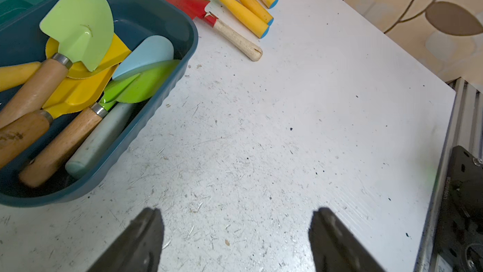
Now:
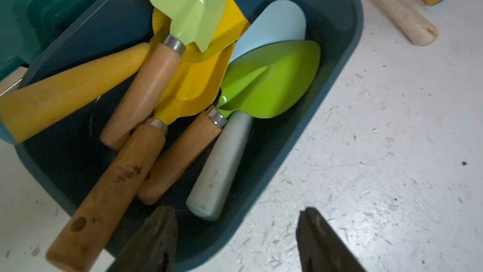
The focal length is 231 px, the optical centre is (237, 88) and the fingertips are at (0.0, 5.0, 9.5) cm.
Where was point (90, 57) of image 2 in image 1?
out of view
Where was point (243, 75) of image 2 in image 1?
[121, 81]
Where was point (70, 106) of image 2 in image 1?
out of view
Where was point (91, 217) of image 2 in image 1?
out of view
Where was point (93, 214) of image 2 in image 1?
out of view
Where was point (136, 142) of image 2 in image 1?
[20, 120]
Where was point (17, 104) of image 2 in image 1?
out of view
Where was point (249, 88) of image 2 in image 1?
[125, 88]
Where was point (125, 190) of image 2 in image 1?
[6, 145]
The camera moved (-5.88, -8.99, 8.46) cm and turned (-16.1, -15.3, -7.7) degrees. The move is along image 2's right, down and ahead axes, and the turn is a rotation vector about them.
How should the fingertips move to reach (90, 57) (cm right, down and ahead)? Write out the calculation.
In image 1: out of view, so can't triangulate
Depth by eye: about 17.6 cm
Right of the camera: about -11.2 cm
Down from the camera: about -2.2 cm
Offset = (right, down, depth) - fingertips = (-11.2, -2.2, 17.6) - (0.0, 5.0, 9.5) = (-11.2, -7.2, 8.1) cm
Would the fingertips close on that exact spot? no
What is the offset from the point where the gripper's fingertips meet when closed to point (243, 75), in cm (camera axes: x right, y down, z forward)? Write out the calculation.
In image 1: (121, 81)
Lens distortion: small
With the camera's turn undone = (121, 81) rotated by (16.1, 15.3, 7.7) degrees = (193, 6)
Parallax in y = 6 - 75 = -69 px
Pixels from centre = 6 - 88 = -82 px
Depth = (focal length * move down - pixels from centre * move ahead) / parallax = (231 * (-8.99) - (-82) * 8.46) / (-69) = (-2076.69 - (-693.72)) / (-69) = -1382.97 / (-69) = 20.0 cm
Right of the camera = (x - centre x) * depth / focal length = (243 - 237) * 20.0 / 231 = 0.5 cm
Down from the camera = (y - centre y) * depth / focal length = (75 - 88) * 20.0 / 231 = -1.1 cm
Offset = (right, down, depth) - fingertips = (0.5, -1.1, 20.0) - (0.0, 5.0, 9.5) = (0.5, -6.1, 10.5) cm
Would the fingertips close on that exact spot? no
